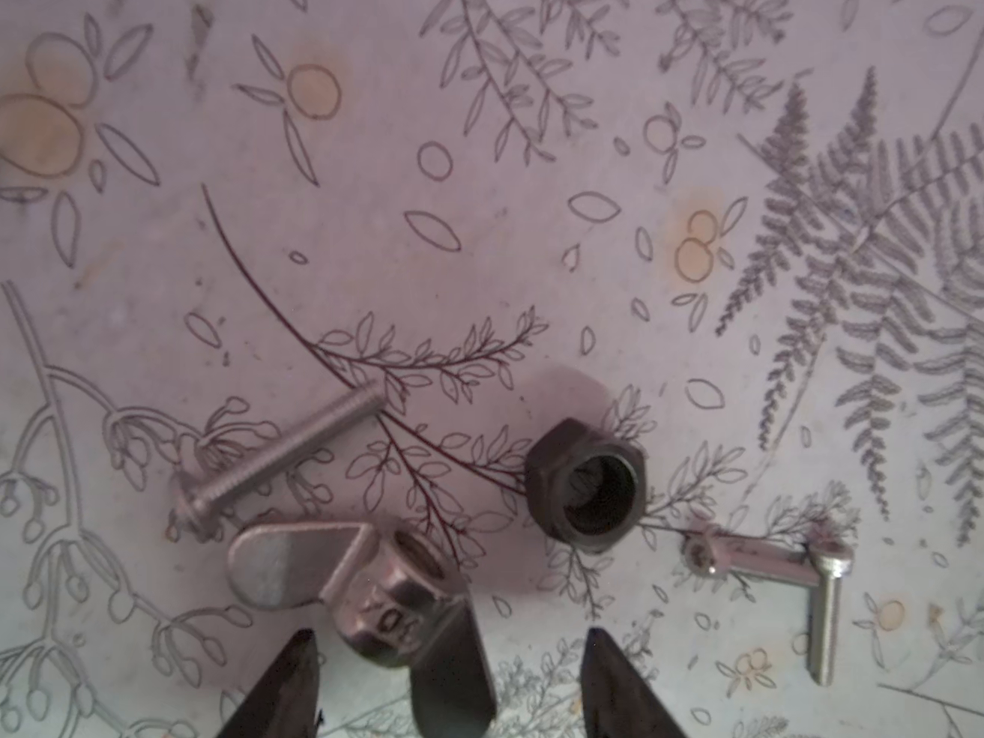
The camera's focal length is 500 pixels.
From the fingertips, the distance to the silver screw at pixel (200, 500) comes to 0.054 m.
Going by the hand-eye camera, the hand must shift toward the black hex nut up.
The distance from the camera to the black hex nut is 0.099 m.
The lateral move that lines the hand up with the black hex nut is 0.025 m right.
